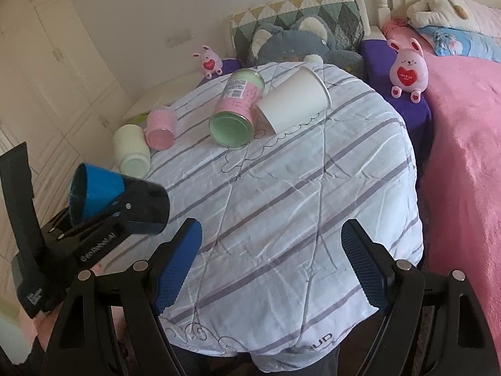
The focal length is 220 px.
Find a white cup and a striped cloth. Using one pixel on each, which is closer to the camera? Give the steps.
White cup: pixel (302, 95), depth ≈ 27.2 cm
Striped cloth: pixel (271, 287), depth ≈ 17.2 cm
Compare the depths: 17.2 < 27.2
Closer: striped cloth
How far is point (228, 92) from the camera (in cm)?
30.7
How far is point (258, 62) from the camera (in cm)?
93.2
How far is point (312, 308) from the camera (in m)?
0.152
